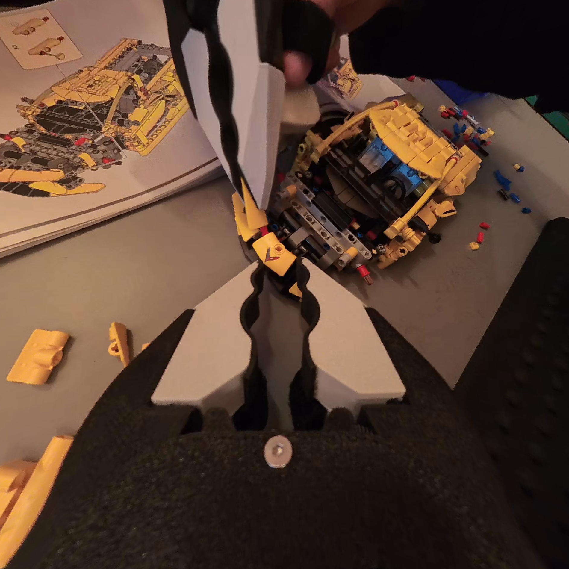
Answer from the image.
measured depth of the spot at pixel (565, 0) = 0.151 meters
the spot at pixel (544, 226) → the spot at pixel (177, 405) length = 0.482 meters
range to the spot at pixel (177, 405) = 0.063 meters
the spot at pixel (479, 299) depth (from camera) = 0.234 meters
measured depth of the spot at pixel (544, 226) = 0.331 meters
